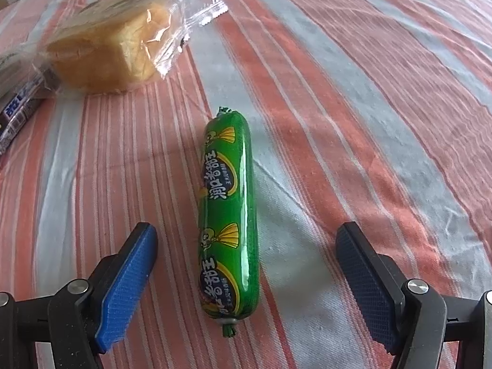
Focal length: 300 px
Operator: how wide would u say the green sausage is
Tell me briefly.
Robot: A gripper closing on the green sausage needs an opening of about 2 centimetres.
